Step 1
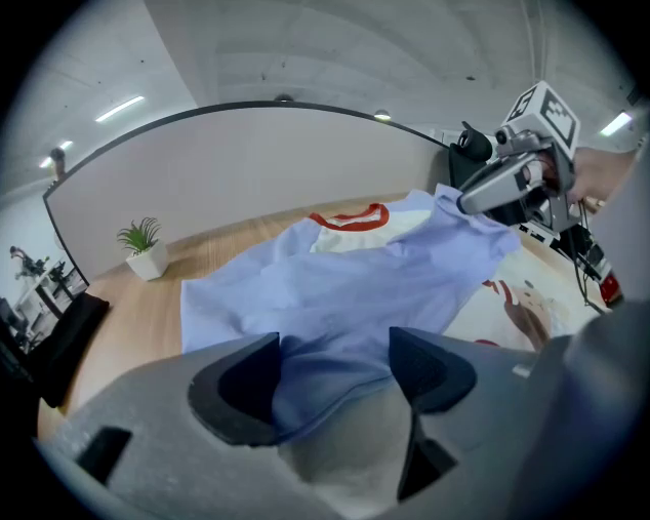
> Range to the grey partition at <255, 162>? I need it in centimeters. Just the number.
27.7
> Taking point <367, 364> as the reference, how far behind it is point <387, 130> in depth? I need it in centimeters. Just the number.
28.1
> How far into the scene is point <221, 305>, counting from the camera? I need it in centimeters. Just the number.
12.9
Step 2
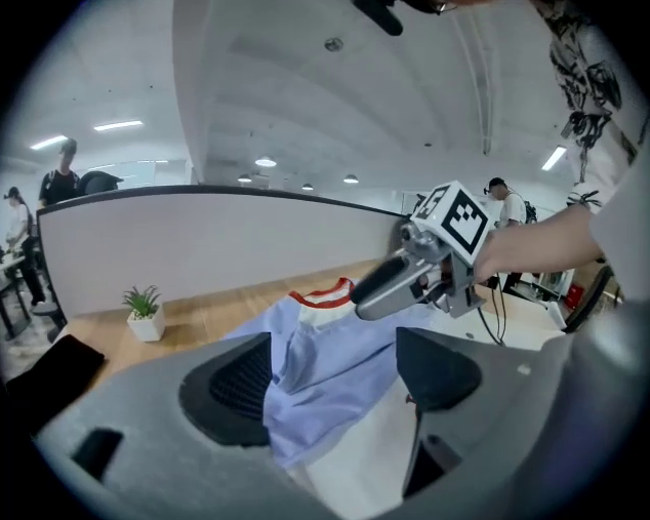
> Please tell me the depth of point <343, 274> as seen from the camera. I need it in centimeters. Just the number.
53.2
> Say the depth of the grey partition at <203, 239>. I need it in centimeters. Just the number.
29.2
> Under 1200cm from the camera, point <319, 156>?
Yes
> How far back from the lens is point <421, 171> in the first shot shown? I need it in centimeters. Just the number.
54.9
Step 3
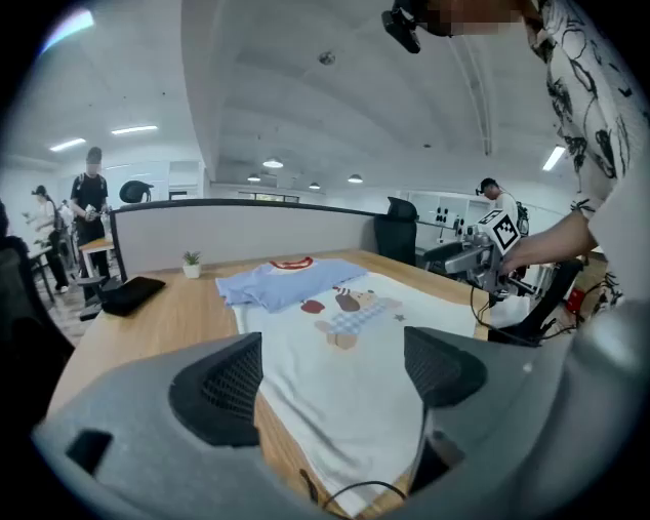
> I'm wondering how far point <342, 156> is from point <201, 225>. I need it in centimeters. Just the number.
616.9
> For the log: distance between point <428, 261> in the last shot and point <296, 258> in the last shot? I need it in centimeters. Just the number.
54.7
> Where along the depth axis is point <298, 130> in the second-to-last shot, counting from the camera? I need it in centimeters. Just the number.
355.1
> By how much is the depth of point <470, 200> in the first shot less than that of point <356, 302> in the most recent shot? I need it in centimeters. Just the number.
28.5
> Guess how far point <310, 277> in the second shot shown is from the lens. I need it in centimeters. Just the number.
48.5
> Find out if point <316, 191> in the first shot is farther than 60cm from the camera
No
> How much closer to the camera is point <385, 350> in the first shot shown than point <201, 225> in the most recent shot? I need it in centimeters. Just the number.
41.1
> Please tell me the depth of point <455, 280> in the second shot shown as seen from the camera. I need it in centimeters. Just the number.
13.3
